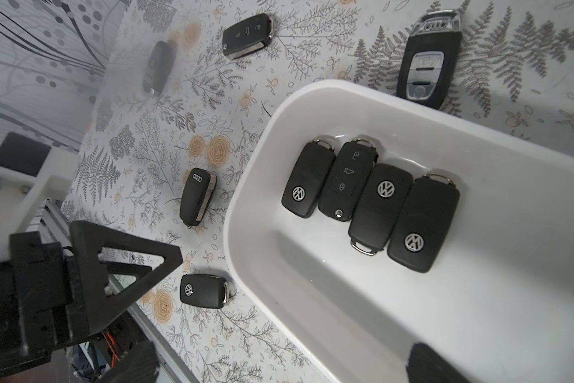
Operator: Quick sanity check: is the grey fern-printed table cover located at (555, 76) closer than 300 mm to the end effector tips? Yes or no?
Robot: yes
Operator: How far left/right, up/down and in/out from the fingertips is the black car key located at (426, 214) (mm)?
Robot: 103 mm to the right, 0 mm up and 106 mm forward
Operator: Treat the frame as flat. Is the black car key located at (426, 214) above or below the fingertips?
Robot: above
